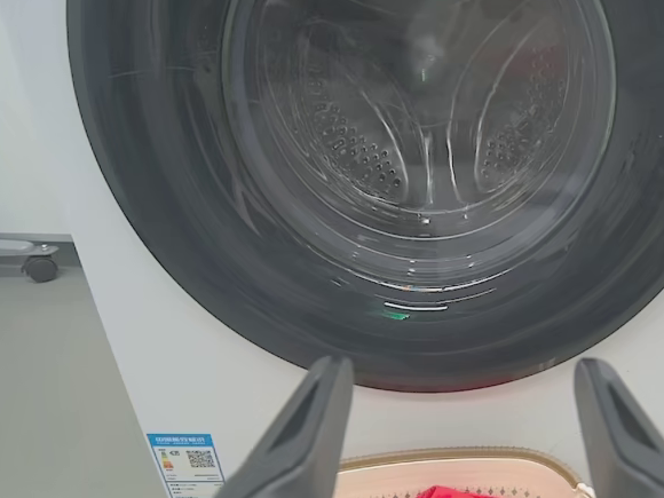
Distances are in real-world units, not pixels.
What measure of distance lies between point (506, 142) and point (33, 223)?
3.153 feet

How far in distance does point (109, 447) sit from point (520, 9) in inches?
26.16

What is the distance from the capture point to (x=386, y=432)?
0.57 m

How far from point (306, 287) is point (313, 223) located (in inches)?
2.22

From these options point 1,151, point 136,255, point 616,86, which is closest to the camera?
point 616,86

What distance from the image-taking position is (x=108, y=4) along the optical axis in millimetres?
442

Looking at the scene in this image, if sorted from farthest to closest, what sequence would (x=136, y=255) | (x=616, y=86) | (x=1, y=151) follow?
(x=1, y=151)
(x=136, y=255)
(x=616, y=86)

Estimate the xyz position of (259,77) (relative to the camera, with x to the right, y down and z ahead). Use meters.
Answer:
(-0.053, -0.133, 0.485)

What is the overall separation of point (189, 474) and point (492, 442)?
33.2cm

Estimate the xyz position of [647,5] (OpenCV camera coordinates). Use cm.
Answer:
(21.5, -17.2, 36.9)

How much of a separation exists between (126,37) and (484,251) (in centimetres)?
31.2

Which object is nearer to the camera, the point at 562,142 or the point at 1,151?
the point at 562,142

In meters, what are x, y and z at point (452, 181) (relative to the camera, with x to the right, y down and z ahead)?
(0.107, -0.061, 0.500)

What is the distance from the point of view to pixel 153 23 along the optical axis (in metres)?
0.45

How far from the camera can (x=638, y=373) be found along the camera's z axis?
49.3 cm

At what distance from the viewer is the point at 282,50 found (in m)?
0.48

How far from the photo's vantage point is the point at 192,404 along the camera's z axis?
615mm

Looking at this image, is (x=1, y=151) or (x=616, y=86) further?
(x=1, y=151)

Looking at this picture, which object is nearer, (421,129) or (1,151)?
(421,129)

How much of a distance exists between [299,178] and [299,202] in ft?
0.07

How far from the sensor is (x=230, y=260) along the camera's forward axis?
0.52 meters

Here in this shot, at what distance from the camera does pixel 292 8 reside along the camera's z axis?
1.547 ft

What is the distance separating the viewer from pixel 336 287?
1.675 ft
